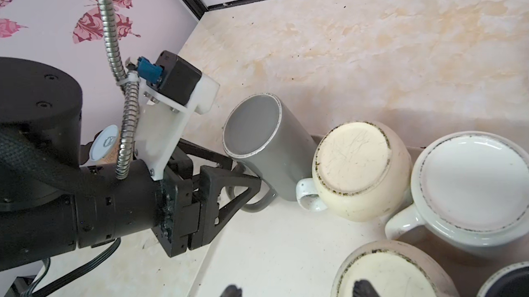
If the low white mug @ (476,186) switched sides relative to the gripper, would it end up on the camera's left? yes
Which half, top or bottom, does the low white mug @ (476,186) occupy after the frame is given a three-quarter turn clockwise? top
If we cropped this photo down to only its right half, would the cream mug @ (353,156) still be in it? yes
Which way, left or right, should a helper shove the cream mug @ (353,156), as seen by the camera, so the gap between it and the gripper shrinks? left
